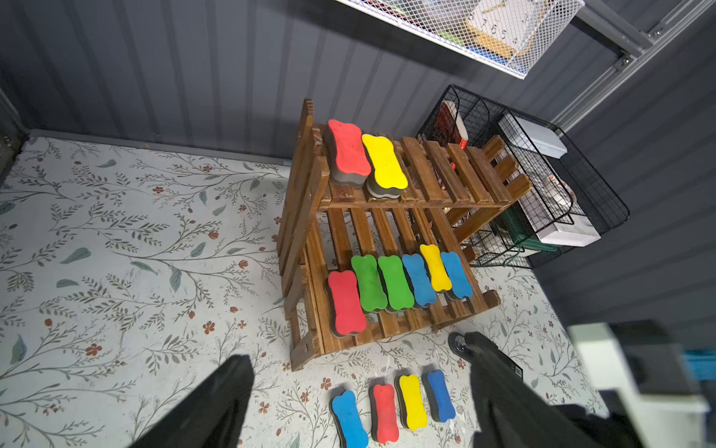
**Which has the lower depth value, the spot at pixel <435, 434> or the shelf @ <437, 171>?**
The shelf @ <437, 171>.

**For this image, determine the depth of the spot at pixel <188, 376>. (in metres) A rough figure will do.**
~0.34 m.

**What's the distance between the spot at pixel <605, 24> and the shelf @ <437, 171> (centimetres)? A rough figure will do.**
~52 cm.

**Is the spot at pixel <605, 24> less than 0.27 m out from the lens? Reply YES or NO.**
NO.

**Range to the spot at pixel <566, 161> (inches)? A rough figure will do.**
~28 in.

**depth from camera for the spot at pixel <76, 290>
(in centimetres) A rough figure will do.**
~34 cm.

